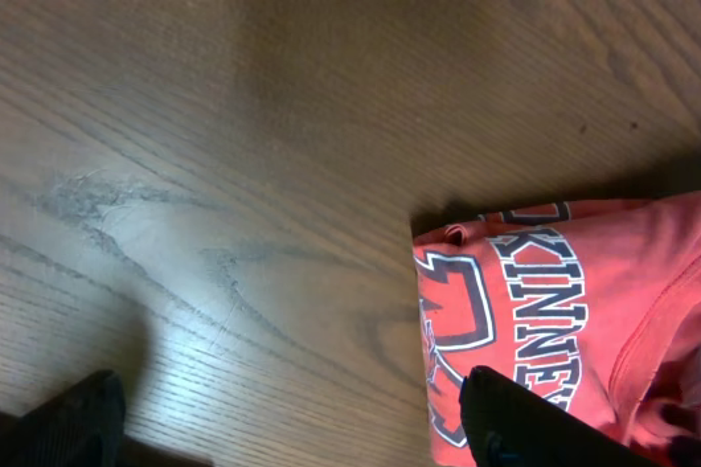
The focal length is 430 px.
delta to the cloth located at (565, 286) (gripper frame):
151 millimeters right, 55 millimeters down, 131 millimeters forward
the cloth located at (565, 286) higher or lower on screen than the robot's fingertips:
higher
